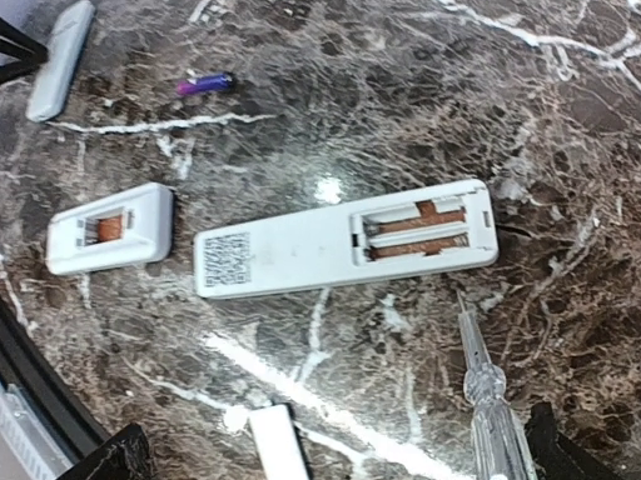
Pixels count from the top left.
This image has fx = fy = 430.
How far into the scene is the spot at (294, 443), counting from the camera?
About 201 mm.
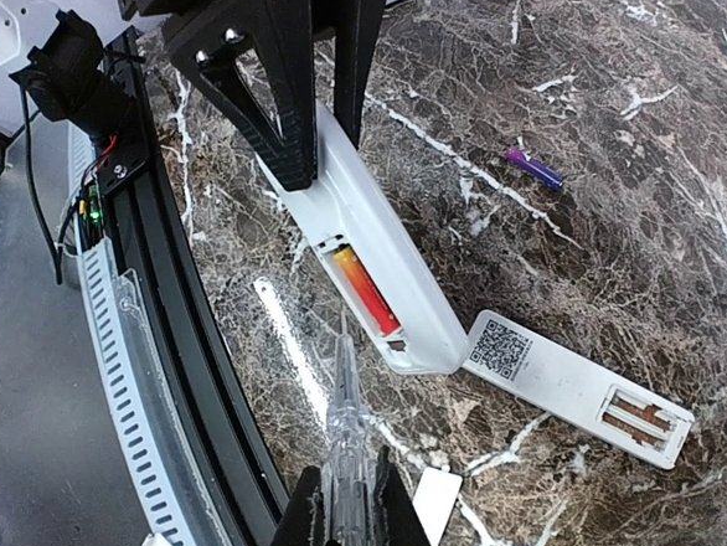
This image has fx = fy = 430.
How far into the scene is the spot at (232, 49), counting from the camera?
About 133 mm.
